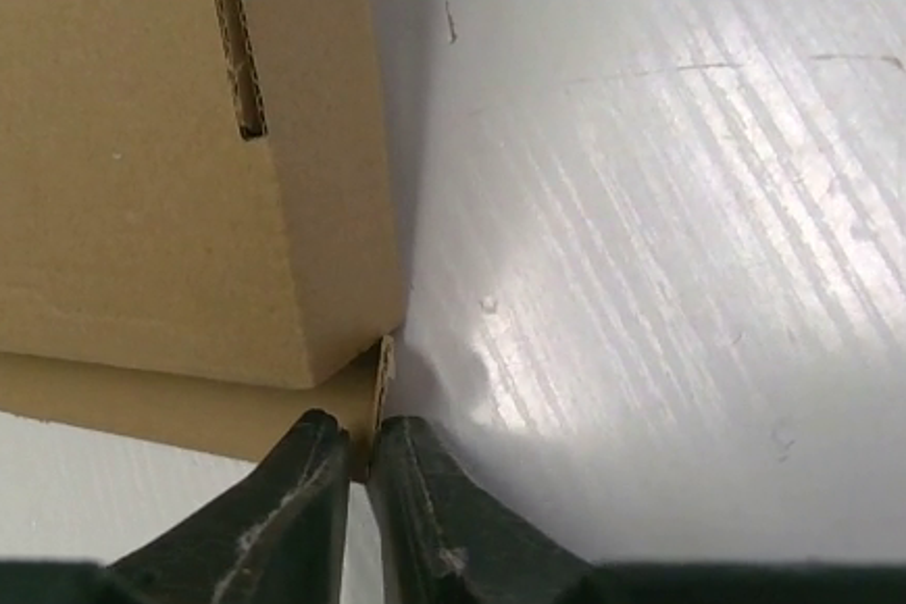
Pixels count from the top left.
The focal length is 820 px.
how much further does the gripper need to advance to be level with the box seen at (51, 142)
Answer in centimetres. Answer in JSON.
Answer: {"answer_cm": 3.9}
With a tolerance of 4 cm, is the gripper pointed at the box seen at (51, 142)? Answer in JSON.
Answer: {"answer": false}
